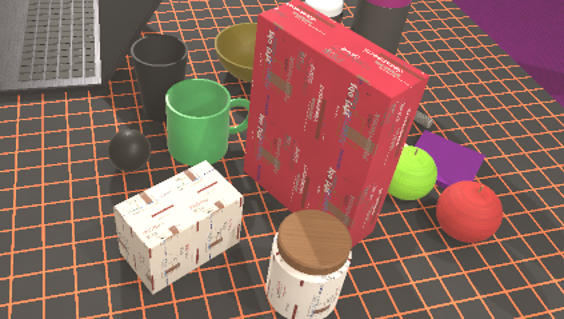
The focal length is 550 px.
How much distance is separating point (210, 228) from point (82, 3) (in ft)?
1.943

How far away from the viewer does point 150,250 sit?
1.740 ft

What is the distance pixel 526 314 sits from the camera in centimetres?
62.6

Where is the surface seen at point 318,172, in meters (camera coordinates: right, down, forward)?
(0.039, 0.015, 0.615)

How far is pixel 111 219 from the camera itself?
0.649m

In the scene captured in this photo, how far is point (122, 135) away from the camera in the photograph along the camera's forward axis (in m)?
0.676

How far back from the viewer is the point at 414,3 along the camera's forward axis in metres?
1.120

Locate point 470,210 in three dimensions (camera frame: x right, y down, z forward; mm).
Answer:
(212, 57, 645)

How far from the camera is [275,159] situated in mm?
665

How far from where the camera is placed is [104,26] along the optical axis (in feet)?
2.933

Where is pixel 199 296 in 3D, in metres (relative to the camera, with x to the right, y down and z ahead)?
(-0.089, 0.147, 0.589)

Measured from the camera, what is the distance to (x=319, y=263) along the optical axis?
1.698 ft

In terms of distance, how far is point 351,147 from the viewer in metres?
0.557
